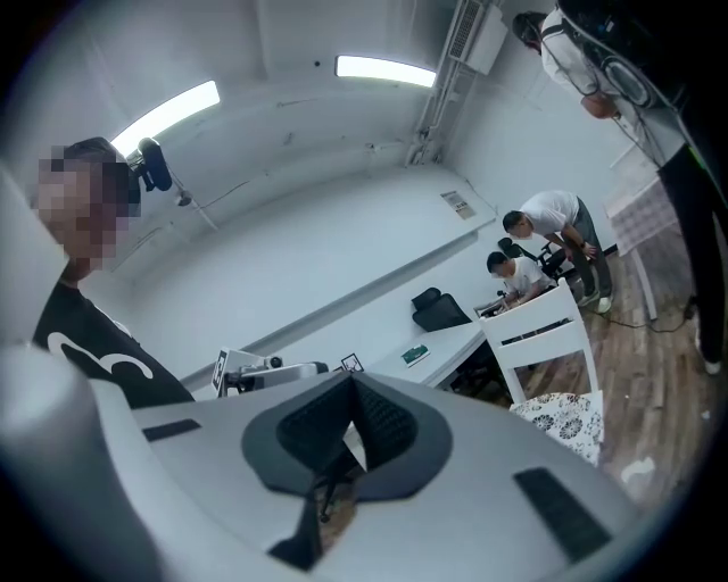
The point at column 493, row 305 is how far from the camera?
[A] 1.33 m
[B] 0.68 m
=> A
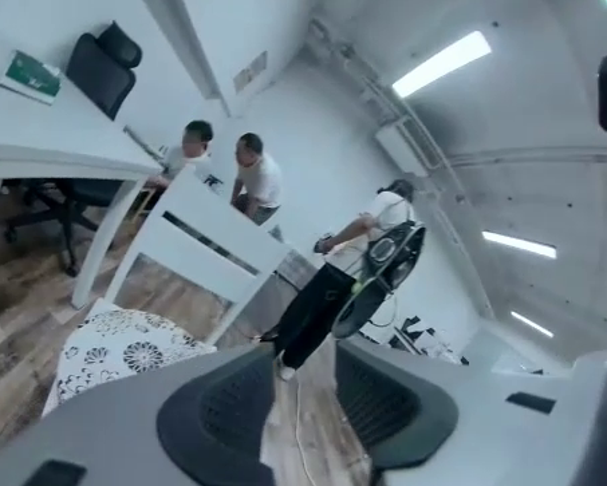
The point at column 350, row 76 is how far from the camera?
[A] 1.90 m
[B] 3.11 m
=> B
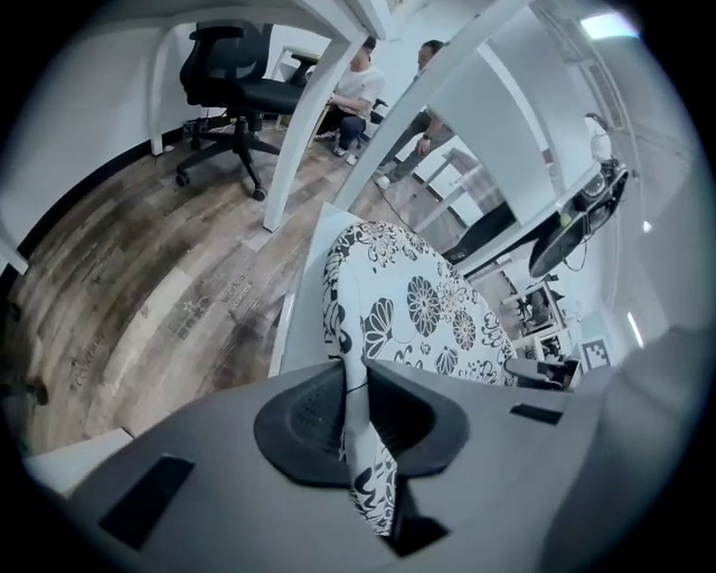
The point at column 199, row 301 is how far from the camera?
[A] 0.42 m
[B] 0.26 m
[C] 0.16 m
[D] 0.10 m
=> A
